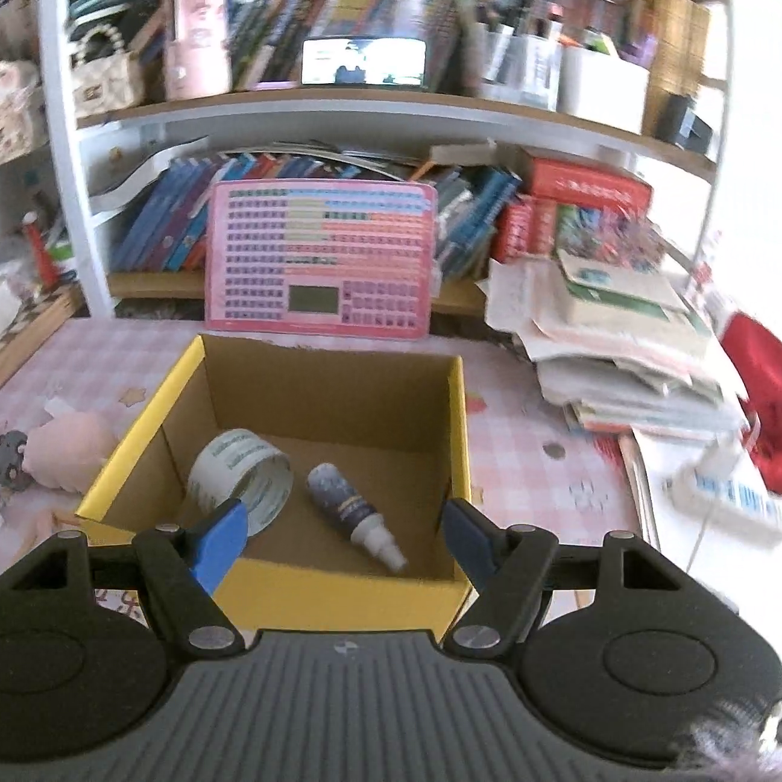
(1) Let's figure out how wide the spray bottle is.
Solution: 0.033 meters.
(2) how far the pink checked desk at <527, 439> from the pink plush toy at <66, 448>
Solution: 0.473 meters.
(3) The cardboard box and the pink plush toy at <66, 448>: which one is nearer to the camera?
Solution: The pink plush toy.
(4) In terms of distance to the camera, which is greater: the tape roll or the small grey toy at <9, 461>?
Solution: The small grey toy.
